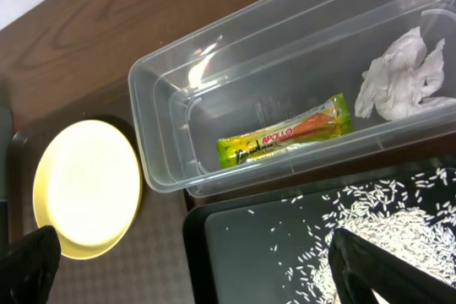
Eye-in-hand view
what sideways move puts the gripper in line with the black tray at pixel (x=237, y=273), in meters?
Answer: 0.049 to the right
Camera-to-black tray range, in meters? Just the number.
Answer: 0.294
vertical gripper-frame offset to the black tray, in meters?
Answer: 0.170 down
